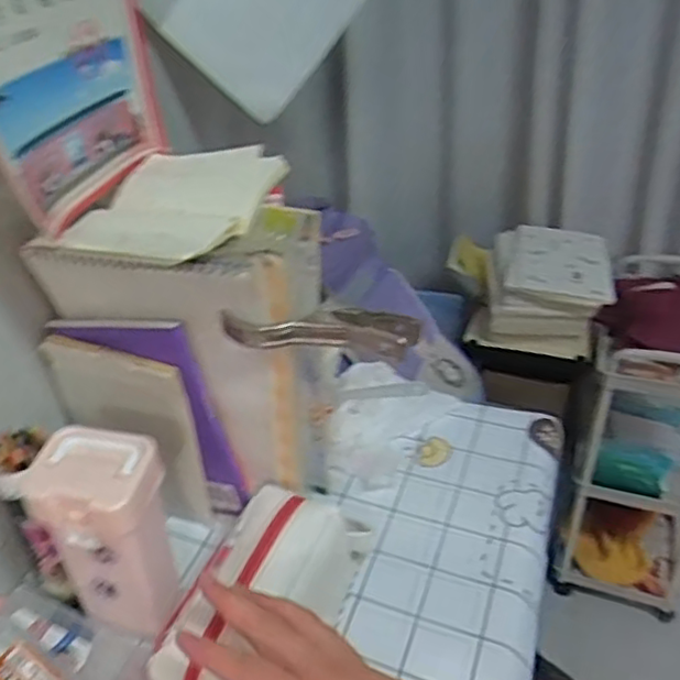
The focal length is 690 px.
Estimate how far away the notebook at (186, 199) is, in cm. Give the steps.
Opposite edges: (55, 243), (289, 167)
Actual size ≈ 18.5 cm
Size in pixels = sqrt((289 - 55)^2 + (243 - 167)^2) = 246 px
Depth = focal length * actual size / size in pixels = 690 * 18.5 / 246 = 51.9 cm
